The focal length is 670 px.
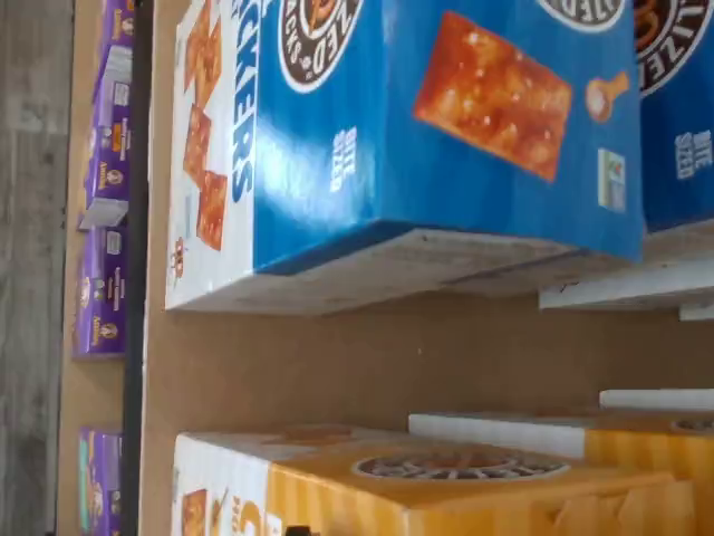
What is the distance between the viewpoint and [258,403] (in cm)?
33.1

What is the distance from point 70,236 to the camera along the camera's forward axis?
0.924 meters

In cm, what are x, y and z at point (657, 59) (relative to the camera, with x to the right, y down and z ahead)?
(9.3, -7.0, 21.6)

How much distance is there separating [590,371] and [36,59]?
3.025 ft

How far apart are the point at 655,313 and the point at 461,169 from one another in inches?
14.31

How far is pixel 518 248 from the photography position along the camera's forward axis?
0.513ft

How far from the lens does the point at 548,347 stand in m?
0.417

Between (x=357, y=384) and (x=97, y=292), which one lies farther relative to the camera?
(x=97, y=292)

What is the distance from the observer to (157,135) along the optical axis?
32.7 cm

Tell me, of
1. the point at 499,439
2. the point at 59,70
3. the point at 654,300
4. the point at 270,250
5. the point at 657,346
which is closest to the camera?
the point at 270,250

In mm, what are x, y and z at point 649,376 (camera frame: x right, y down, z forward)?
(186, 63, 445)

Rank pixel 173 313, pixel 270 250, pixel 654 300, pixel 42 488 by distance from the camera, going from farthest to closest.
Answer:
pixel 42 488, pixel 654 300, pixel 173 313, pixel 270 250

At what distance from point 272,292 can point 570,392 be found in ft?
0.806

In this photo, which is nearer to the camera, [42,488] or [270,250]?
[270,250]

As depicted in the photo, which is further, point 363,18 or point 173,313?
point 173,313

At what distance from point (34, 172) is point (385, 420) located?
0.809 m

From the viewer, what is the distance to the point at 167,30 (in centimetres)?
33.6

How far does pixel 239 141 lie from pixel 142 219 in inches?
5.88

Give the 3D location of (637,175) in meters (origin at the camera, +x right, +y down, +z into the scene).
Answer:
(0.064, -0.024, 0.159)

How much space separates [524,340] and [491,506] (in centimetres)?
29.5

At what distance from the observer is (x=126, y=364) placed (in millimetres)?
359

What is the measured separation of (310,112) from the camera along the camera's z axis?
168 millimetres

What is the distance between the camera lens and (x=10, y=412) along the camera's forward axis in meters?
0.916
